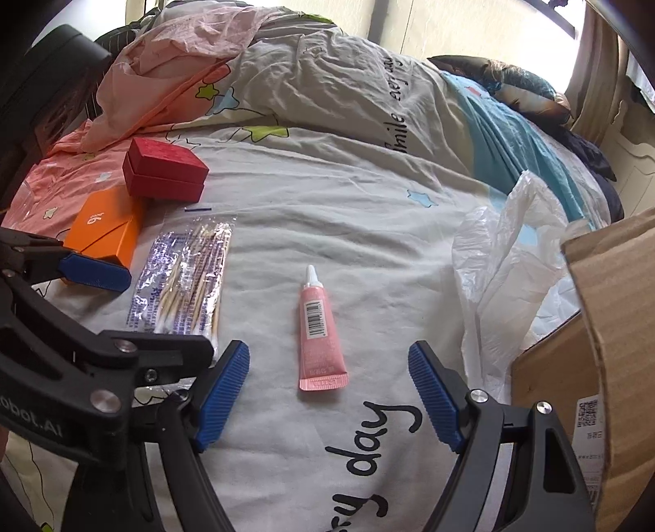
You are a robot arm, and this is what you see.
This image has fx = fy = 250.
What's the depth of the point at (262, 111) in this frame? approximately 28.2 cm
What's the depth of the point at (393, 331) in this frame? approximately 14.4 cm
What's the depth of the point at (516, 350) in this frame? approximately 13.1 cm
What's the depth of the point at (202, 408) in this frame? approximately 6.6 cm
